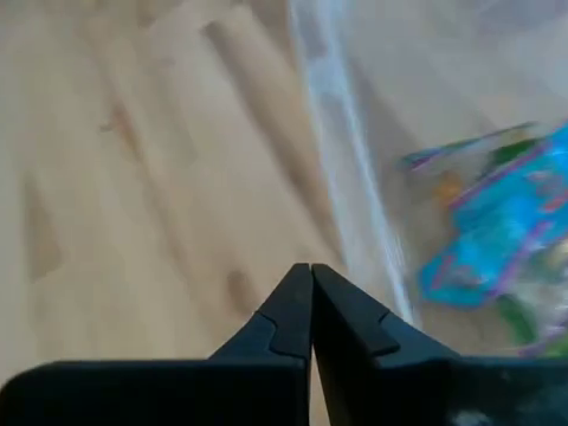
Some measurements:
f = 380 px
### Checking: how far is pixel <393, 331> from my camera right now? In metres, please.
0.07 m

### the depth at pixel <148, 256>? In metres, please.
0.28 m

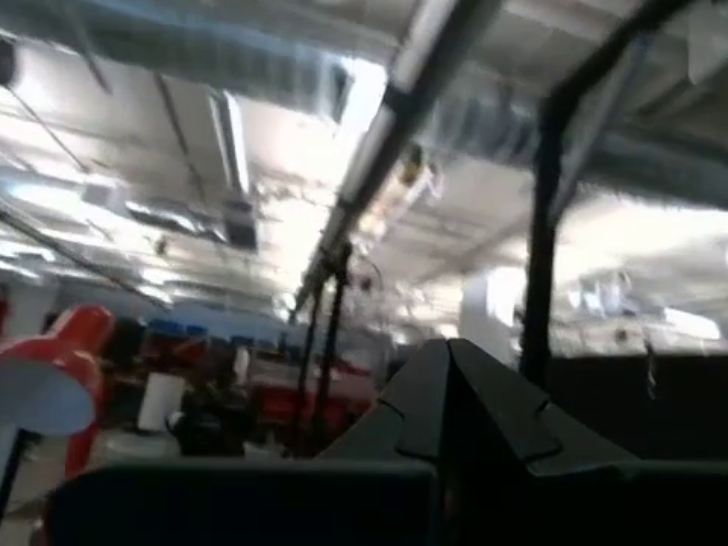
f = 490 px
### Checking: how far is pixel <112, 143> from my camera right now? In metres, please.
4.18 m

### the depth at pixel <399, 298>? In metres, please.
6.06 m

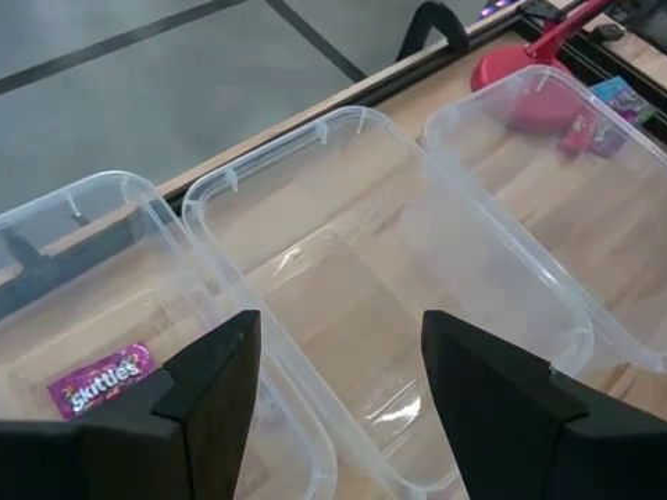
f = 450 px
### Checking: how far is pixel <364, 228> from my camera right now? In metres, please.
0.49 m

### the depth at pixel <248, 147>? In metres, please.
0.49 m

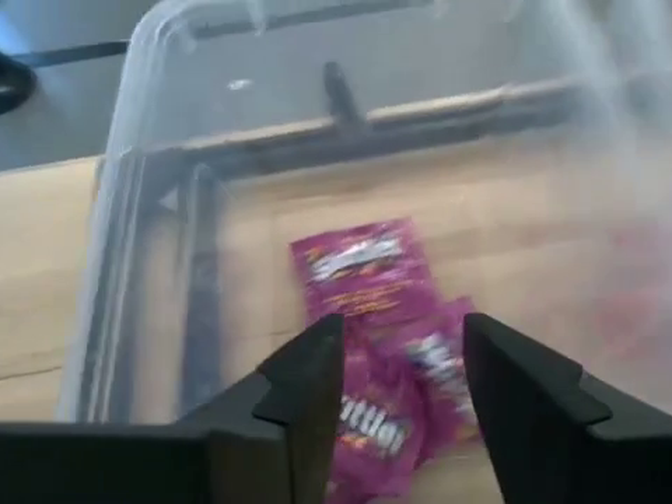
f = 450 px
### Checking: how far is pixel <165, 167> from my camera right now? In metres, please.
0.32 m

### the depth at pixel <209, 395>? In metres, please.
0.26 m

